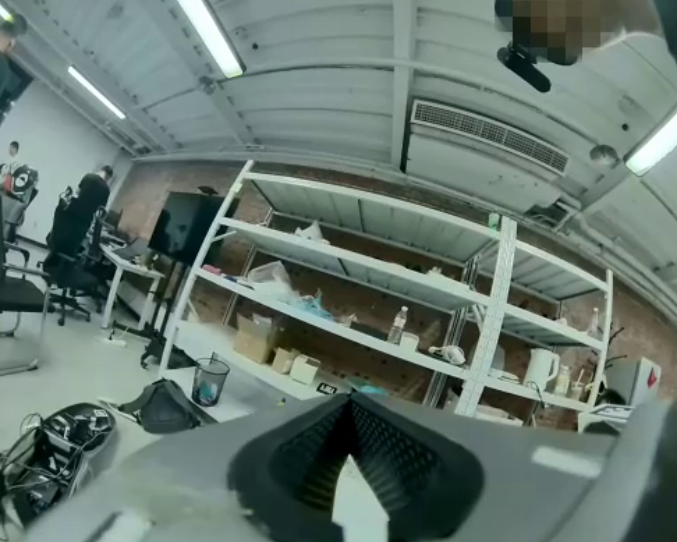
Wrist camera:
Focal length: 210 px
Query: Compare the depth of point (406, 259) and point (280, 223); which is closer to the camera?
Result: point (406, 259)
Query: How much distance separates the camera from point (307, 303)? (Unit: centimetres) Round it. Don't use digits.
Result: one hundred nineteen centimetres
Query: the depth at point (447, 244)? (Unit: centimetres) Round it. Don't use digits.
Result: one hundred forty-four centimetres
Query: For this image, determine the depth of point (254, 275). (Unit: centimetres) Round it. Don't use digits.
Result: one hundred thirty centimetres
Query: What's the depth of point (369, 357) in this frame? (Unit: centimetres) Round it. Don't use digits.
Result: one hundred fifty-seven centimetres
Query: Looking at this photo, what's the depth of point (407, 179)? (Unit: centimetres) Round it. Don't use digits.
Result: one hundred seventy-nine centimetres
